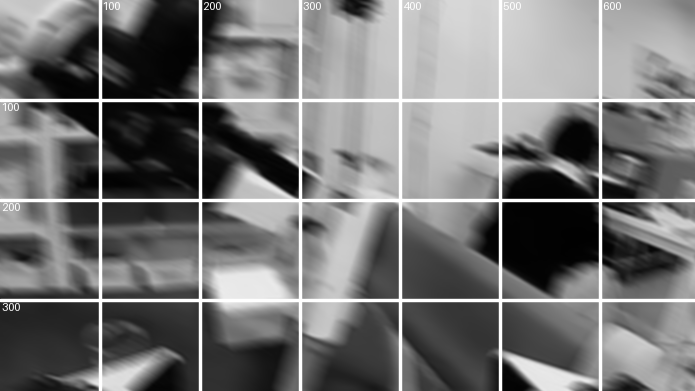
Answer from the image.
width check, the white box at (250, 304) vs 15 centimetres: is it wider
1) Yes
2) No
2
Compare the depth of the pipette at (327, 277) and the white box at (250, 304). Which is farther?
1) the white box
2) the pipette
1
